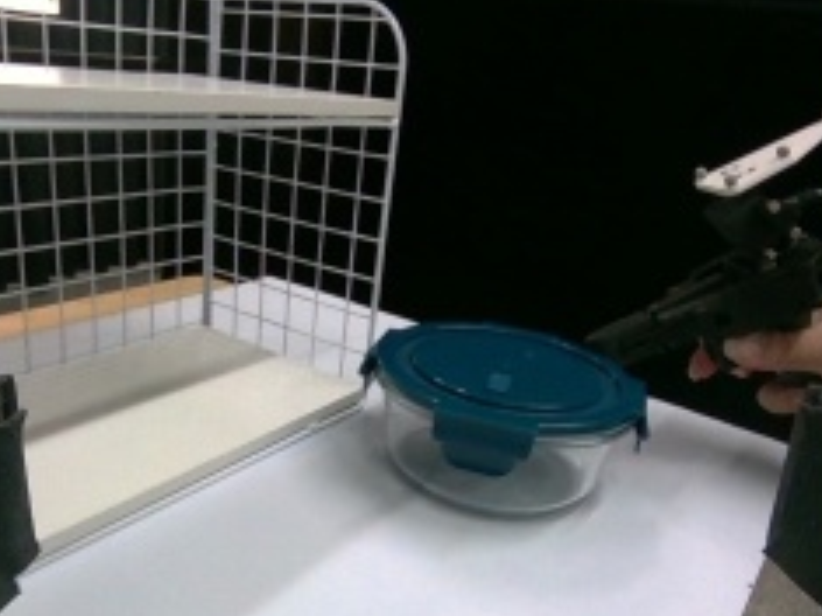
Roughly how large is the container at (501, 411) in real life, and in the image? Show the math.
Actual span: about 13.9 cm
Opposite edges: (383, 420), (645, 420)
Apparent span = 645 - 383 = 262 px
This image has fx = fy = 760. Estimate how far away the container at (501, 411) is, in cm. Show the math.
Depth = focal length * actual span / apparent span = 760 * 13.9 / 262 = 40.3 cm
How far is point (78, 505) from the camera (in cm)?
35.6
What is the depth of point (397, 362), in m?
0.427
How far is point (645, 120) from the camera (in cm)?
115.1
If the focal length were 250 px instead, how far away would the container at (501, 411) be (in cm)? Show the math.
Depth = focal length * actual span / apparent span = 250 * 13.9 / 262 = 13.3 cm
